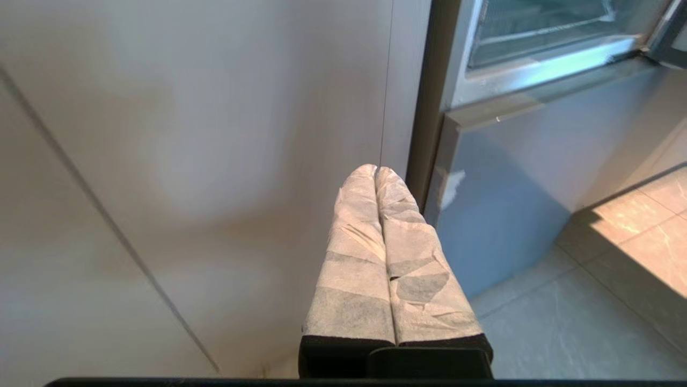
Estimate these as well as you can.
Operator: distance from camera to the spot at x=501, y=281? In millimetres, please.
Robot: 1289 mm
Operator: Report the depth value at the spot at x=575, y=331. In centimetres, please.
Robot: 116.3 cm
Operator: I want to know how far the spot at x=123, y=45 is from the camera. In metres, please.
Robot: 0.363 m
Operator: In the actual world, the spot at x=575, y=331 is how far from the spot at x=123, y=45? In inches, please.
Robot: 56.2 in
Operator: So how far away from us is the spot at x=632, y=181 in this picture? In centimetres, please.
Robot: 146.9 cm
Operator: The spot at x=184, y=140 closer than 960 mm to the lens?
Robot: Yes
